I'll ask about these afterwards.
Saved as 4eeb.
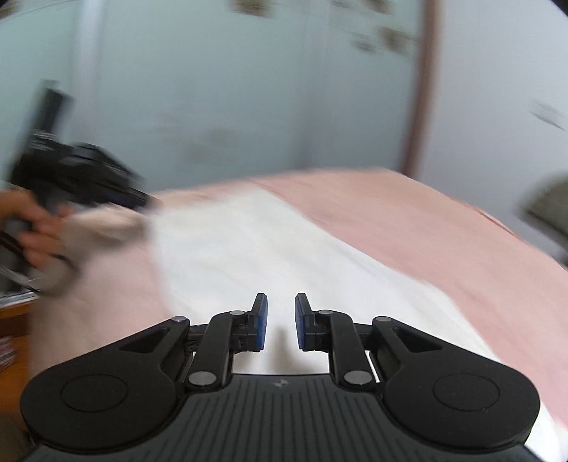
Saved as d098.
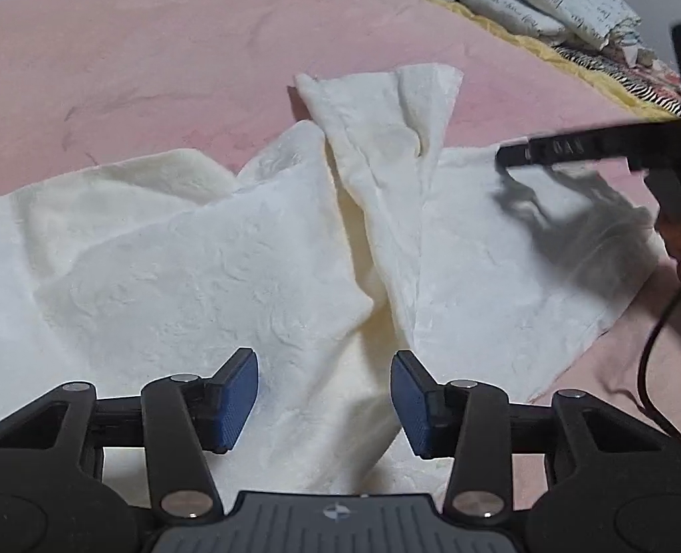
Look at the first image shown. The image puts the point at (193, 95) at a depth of 0.691m.
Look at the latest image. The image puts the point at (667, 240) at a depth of 0.265m.
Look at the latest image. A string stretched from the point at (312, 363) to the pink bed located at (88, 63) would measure 0.313m.
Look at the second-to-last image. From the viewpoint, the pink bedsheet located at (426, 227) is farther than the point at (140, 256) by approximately 0.183m.
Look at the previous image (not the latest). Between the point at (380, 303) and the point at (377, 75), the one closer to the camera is the point at (380, 303).
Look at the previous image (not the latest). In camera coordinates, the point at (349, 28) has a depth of 0.862m.
